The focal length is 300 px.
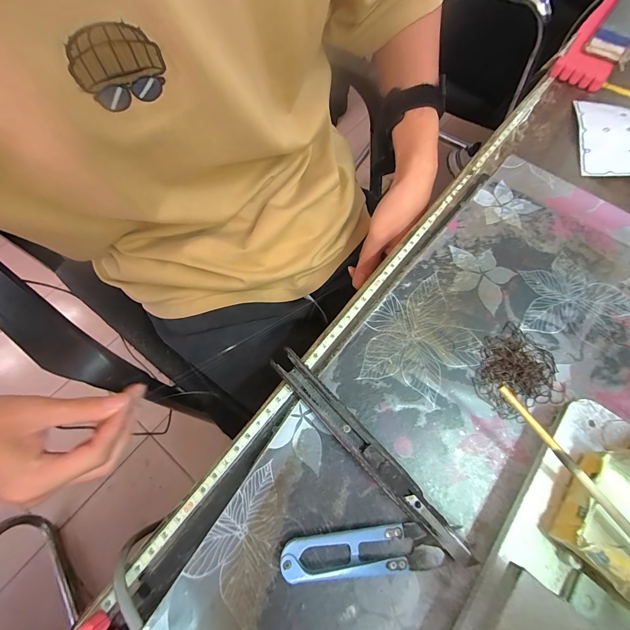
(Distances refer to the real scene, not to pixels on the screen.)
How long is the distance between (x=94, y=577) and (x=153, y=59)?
974mm

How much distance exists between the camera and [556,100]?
34.2 cm

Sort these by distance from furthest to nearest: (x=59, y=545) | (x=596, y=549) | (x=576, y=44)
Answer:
(x=59, y=545) > (x=576, y=44) > (x=596, y=549)

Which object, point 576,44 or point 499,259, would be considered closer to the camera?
point 499,259

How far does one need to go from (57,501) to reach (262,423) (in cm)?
89.5

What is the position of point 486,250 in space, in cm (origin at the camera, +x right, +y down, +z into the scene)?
(14.6, -5.5, 25.8)

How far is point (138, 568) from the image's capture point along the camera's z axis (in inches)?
6.77

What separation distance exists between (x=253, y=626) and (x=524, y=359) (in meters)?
0.233

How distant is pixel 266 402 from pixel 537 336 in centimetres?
20.6

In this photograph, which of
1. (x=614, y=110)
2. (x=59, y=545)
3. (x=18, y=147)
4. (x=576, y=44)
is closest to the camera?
(x=18, y=147)

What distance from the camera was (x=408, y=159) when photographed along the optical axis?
0.298 metres

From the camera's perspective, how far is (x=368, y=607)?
16.3 centimetres

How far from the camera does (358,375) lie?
8.44 inches

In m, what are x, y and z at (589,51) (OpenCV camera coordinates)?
(0.327, -0.315, 0.360)

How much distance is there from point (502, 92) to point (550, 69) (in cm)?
35.0

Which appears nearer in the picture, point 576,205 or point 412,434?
point 412,434

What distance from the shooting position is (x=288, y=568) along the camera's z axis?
0.529ft

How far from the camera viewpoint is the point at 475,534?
177mm

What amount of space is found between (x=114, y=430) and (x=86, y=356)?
0.248 feet

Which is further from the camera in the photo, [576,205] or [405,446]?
[576,205]

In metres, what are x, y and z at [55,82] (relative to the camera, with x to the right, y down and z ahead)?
(-0.138, -0.124, 0.161)

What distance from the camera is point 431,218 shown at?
0.897 feet

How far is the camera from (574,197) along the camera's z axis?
27.9 cm
